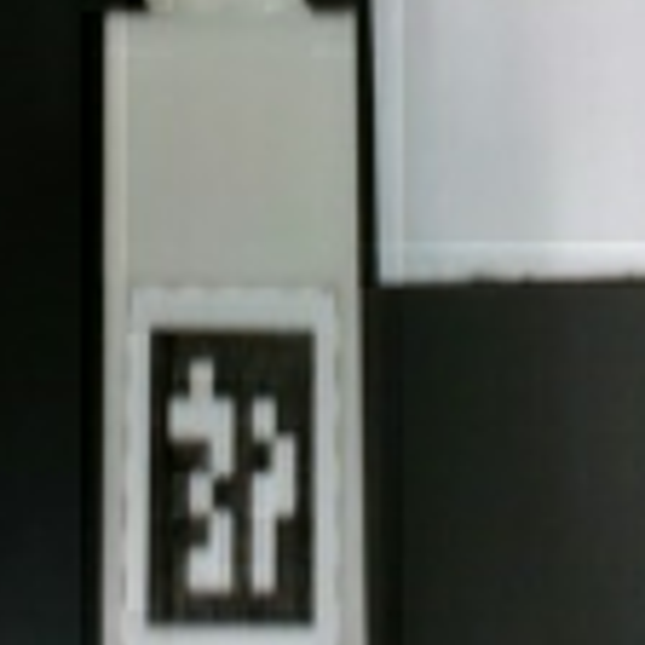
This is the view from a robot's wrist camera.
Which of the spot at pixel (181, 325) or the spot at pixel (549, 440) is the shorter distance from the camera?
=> The spot at pixel (181, 325)
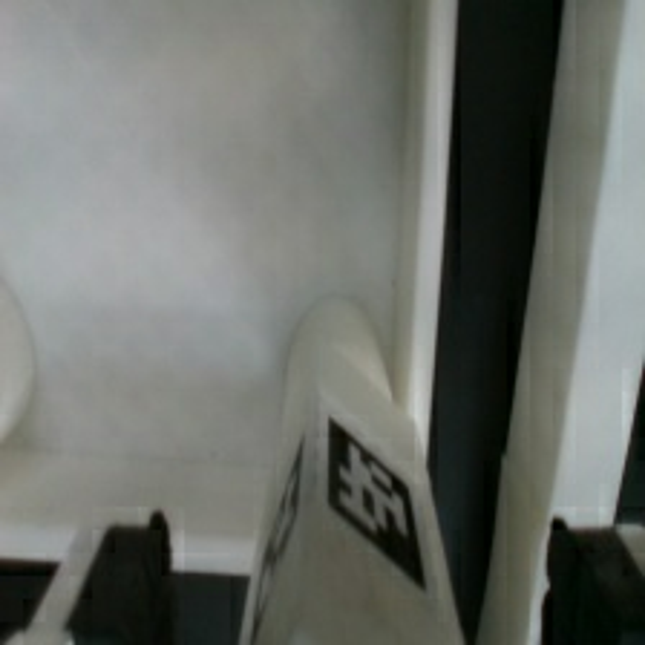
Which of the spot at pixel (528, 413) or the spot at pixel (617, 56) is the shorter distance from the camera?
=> The spot at pixel (617, 56)
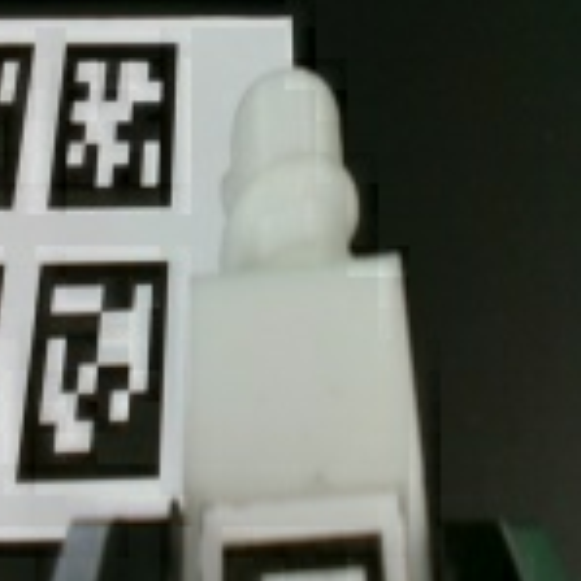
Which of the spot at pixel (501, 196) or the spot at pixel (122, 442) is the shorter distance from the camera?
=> The spot at pixel (122, 442)
